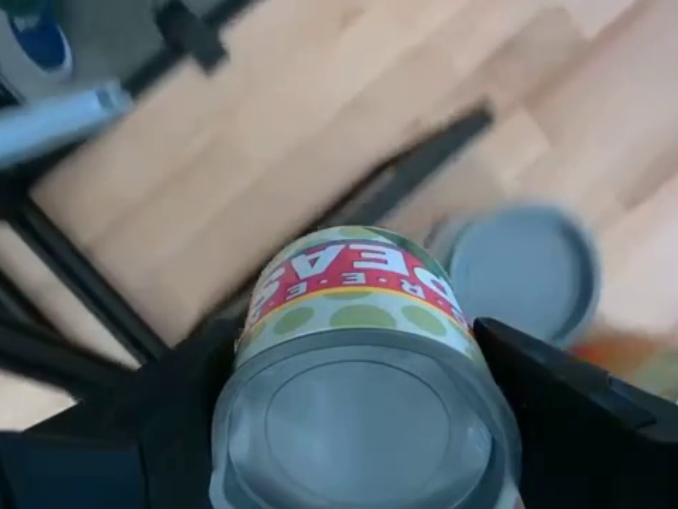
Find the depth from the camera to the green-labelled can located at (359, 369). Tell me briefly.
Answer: Close to 8.5 cm.
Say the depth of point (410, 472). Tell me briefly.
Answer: It's about 9.2 cm away.
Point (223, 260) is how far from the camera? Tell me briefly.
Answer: Somewhere near 36.4 cm.
